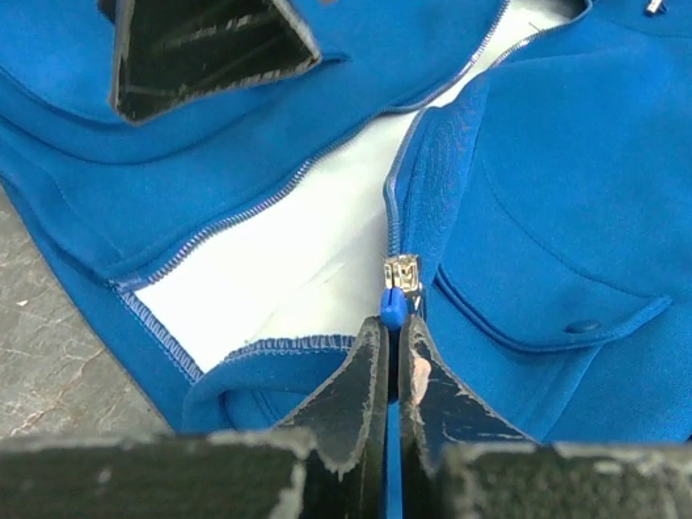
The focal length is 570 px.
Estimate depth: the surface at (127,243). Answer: 27cm
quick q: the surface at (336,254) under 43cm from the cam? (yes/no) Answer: yes
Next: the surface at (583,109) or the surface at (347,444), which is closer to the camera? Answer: the surface at (347,444)
